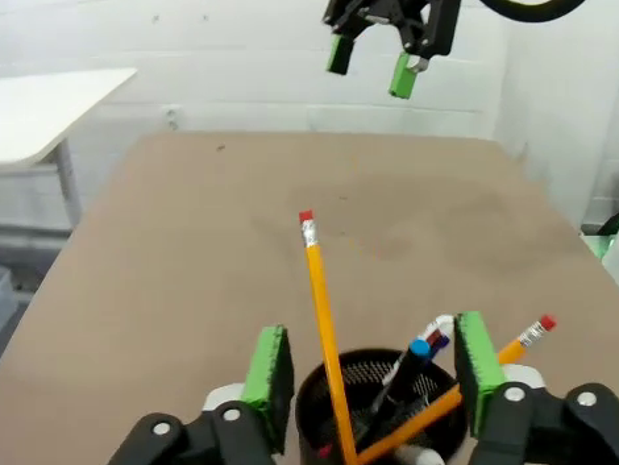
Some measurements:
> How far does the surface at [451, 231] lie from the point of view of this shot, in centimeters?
51.6 centimeters
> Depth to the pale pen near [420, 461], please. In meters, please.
0.179 meters
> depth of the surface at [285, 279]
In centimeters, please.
44.3 centimeters
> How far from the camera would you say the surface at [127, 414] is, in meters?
0.309 meters
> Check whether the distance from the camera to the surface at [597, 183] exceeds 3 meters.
no
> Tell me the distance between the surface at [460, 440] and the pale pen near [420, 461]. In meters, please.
0.038 meters
